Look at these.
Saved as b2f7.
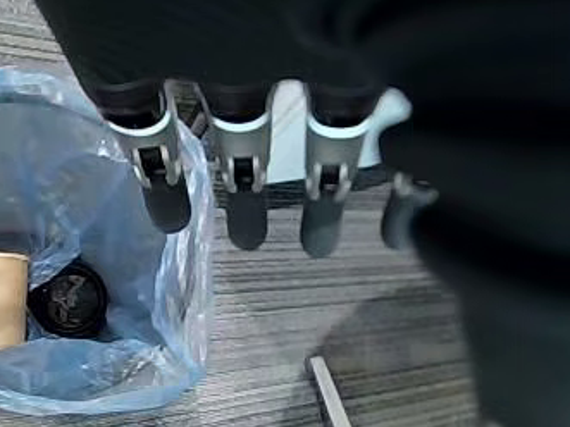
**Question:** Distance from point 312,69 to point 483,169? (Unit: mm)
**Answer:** approximately 33 millimeters

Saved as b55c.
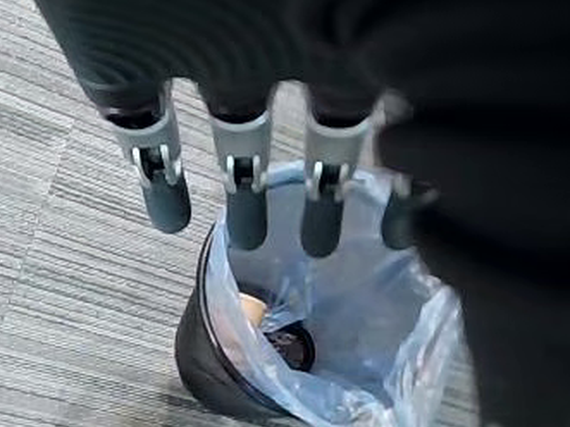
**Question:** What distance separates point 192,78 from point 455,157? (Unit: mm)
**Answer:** approximately 52 millimeters

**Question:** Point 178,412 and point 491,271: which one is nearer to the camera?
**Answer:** point 491,271

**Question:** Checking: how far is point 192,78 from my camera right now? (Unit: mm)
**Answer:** approximately 100 millimeters

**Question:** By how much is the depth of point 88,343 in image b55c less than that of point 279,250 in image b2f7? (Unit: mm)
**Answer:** 140 millimeters

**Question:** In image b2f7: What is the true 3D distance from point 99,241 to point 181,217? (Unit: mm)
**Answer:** approximately 395 millimeters

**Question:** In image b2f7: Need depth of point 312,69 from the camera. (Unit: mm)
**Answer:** approximately 88 millimeters

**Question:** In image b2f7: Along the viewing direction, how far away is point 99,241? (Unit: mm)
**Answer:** approximately 552 millimeters

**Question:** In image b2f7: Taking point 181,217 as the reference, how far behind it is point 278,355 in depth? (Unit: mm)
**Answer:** approximately 490 millimeters

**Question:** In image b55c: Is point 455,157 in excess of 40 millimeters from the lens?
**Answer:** yep

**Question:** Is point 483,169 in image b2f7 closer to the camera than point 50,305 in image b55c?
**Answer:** yep

